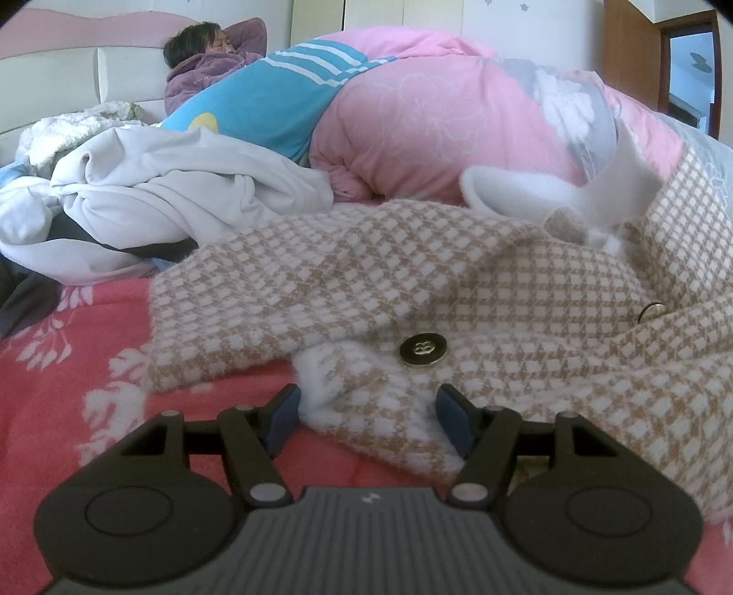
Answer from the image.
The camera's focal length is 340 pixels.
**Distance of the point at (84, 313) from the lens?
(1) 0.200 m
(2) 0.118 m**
1

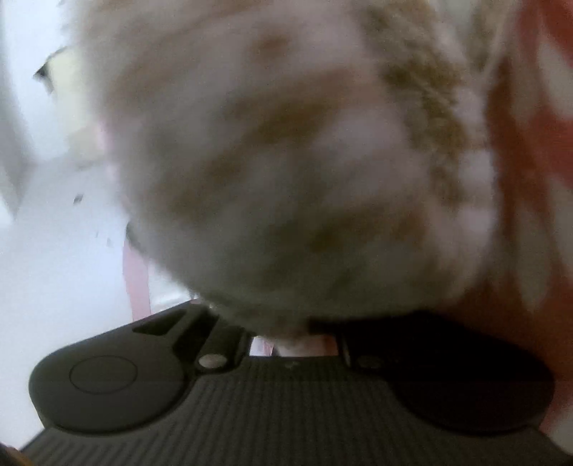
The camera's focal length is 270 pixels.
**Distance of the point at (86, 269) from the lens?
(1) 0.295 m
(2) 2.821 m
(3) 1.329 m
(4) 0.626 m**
3

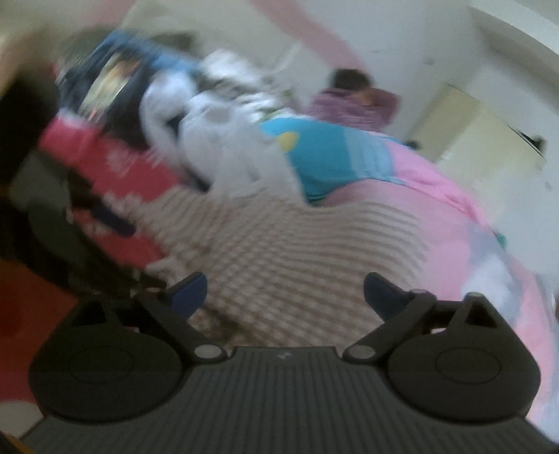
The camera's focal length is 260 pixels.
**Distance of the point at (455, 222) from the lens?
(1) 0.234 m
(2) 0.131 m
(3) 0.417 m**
3

